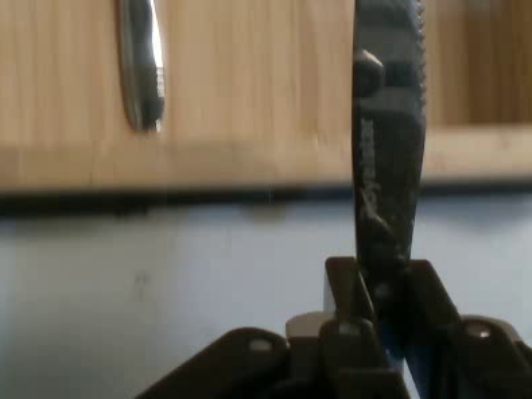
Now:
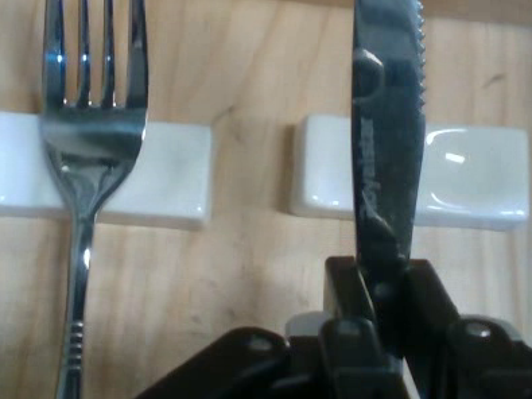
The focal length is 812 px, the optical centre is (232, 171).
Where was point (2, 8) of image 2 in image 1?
out of view
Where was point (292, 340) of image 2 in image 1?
on the gripper
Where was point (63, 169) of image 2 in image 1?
out of view
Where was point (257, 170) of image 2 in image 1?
out of view
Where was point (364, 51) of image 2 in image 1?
moved
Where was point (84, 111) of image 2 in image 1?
out of view
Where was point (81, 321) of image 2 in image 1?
out of view
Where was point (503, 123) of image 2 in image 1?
out of view
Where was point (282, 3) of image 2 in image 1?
out of view
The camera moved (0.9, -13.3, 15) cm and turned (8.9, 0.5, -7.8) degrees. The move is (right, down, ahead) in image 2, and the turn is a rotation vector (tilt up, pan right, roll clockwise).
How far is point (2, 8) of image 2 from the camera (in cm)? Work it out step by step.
In image 1: out of view, so can't triangulate
Depth by eye ≈ 28.6 cm
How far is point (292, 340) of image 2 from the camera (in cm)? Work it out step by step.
In image 1: it moves with the camera, so can't triangulate
Depth by eye ≈ 14.6 cm
